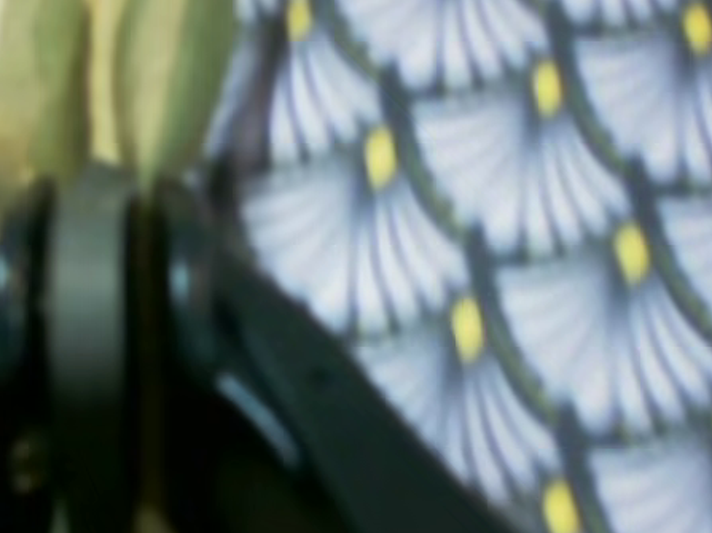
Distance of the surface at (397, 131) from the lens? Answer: I'd say 5.5 inches.
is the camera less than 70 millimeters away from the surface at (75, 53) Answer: No.
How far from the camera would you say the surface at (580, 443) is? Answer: The depth is 5.1 inches.
